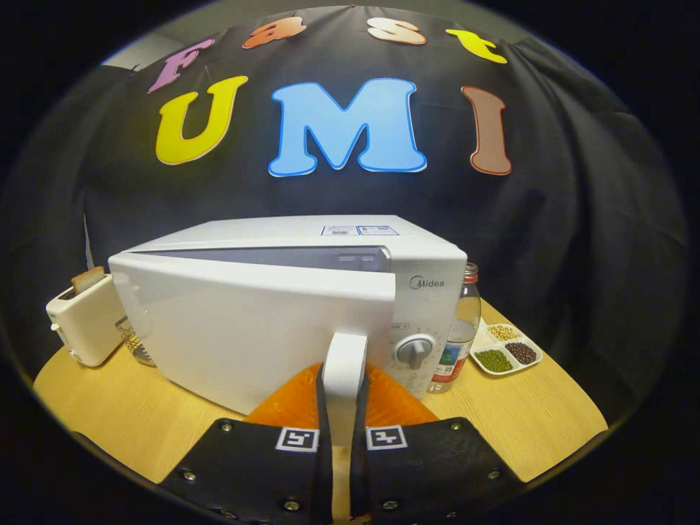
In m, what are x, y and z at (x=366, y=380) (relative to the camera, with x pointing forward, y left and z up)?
(0.111, -0.009, -0.071)

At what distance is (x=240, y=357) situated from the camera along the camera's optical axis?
153mm

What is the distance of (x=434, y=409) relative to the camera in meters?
0.256

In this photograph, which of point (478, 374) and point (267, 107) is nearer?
point (478, 374)

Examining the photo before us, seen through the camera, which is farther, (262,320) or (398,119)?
(398,119)

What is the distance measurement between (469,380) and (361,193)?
46.5 cm

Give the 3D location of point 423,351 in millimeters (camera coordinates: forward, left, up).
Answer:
(219, -75, -103)

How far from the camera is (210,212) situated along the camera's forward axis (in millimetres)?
513

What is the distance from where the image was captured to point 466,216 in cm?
51.9

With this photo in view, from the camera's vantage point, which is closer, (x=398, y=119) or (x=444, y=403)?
(x=444, y=403)

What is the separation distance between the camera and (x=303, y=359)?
0.460 ft

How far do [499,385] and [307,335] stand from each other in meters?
0.350

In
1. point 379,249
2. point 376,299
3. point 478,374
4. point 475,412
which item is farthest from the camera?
point 478,374

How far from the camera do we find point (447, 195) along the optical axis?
1.646ft

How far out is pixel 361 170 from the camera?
1.588 ft

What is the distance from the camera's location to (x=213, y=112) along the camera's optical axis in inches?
16.74

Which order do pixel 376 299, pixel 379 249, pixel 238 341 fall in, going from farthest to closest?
pixel 379 249
pixel 238 341
pixel 376 299

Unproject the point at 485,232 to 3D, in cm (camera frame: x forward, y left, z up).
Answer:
(53.1, -34.4, 8.8)

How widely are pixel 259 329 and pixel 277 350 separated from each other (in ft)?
0.067

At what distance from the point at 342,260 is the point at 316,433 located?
0.507 ft

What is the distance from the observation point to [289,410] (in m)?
0.080

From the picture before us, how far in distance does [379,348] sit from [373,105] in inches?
22.11

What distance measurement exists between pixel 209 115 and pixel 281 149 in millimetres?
265
